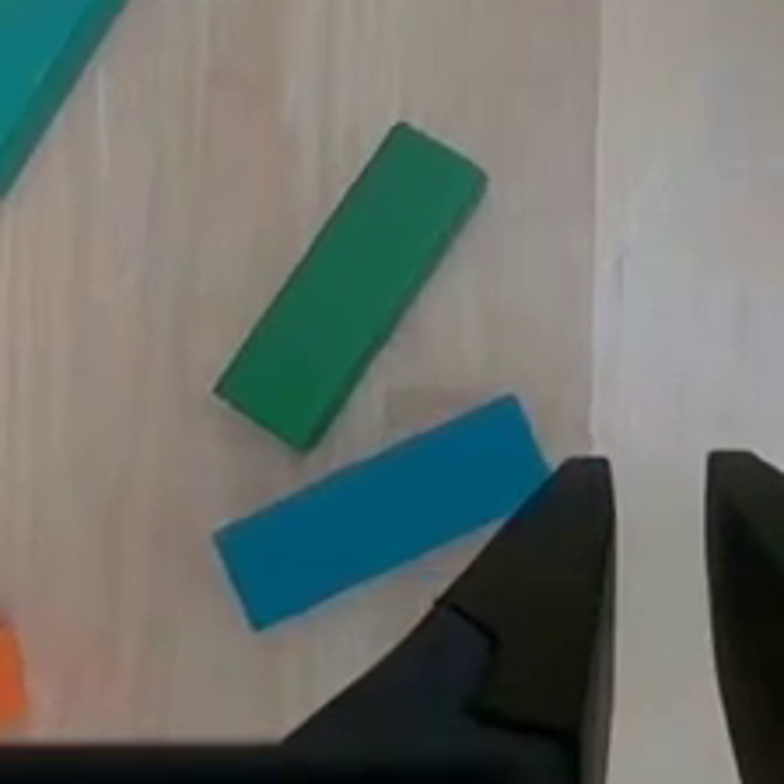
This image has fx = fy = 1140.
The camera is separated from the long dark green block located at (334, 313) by 25.1 centimetres.
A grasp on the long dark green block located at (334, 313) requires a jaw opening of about 2.5 centimetres.
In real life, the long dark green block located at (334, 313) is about 7.3 centimetres long.
